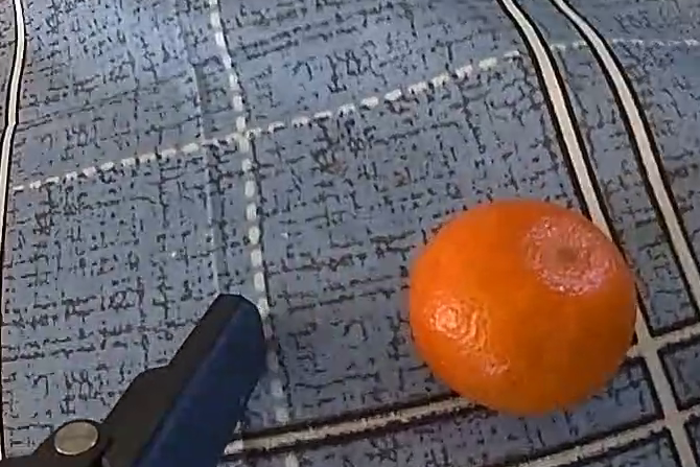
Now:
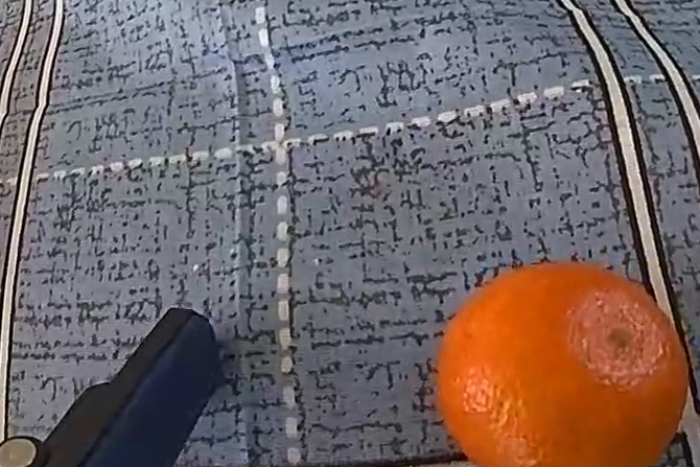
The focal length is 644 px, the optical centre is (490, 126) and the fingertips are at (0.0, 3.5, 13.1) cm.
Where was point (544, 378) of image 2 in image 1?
[501, 287]
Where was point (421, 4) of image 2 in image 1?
out of view
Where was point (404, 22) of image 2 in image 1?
[348, 14]
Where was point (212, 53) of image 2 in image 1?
[173, 59]
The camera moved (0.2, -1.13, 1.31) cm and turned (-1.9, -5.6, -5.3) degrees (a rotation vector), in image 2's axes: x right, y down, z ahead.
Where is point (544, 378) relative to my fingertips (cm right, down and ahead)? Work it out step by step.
In image 1: (501, 287)
Lens distortion: too large to triangulate
Depth ≈ 7.8 cm
Right of the camera ≈ 0.7 cm
Down from the camera ≈ 3.3 cm
Offset = (right, down, depth) - fingertips = (0.7, 3.3, 7.8) - (0.0, 3.5, 13.1) = (0.7, -0.2, -5.3) cm
Between the fingers? maybe
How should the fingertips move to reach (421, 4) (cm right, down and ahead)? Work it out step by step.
In image 1: out of view, so can't triangulate
Depth ≈ 14.4 cm
Right of the camera = (x - centre x) × depth / focal length = (421 - 490) × 14.4 / 644 = -1.5 cm
Down from the camera = (y - centre y) × depth / focal length = (4 - 126) × 14.4 / 644 = -2.7 cm
Offset = (right, down, depth) - fingertips = (-1.5, -2.7, 14.4) - (0.0, 3.5, 13.1) = (-1.5, -6.2, 1.3) cm
Between the fingers? no
